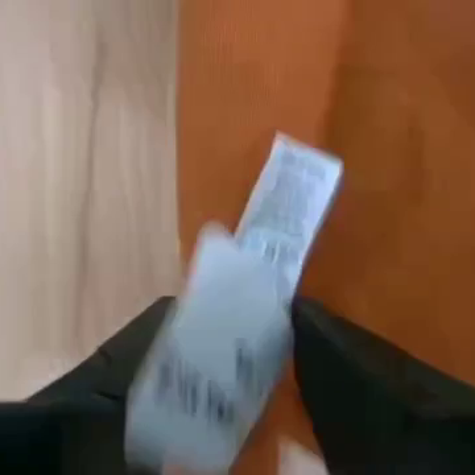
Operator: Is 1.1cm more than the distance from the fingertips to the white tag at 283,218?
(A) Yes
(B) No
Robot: B
